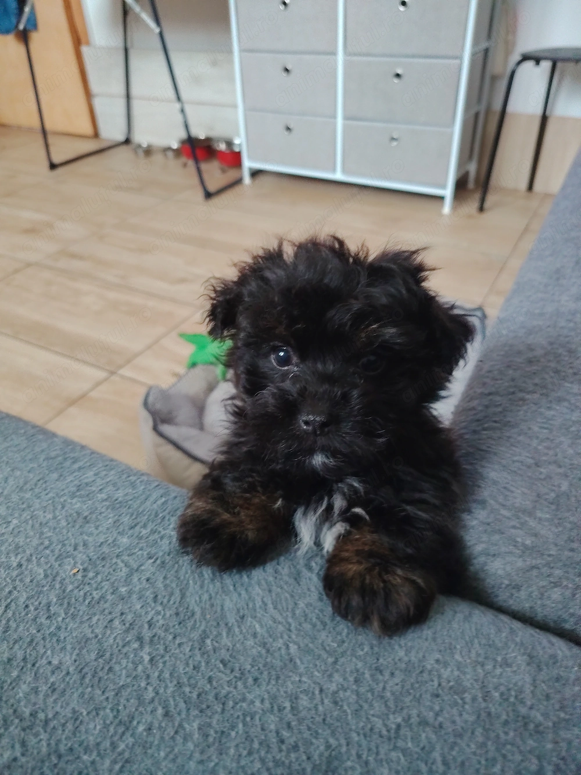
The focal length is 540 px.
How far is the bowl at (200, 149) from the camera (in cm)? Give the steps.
Edge pixels: (179, 149), (213, 149)
Physical size: about 15.0 cm
Size in the image = 213 - 179 = 34 px
Depth = focal length * physical size / size in the image = 540 * 15.0 / 34 = 238.2 cm
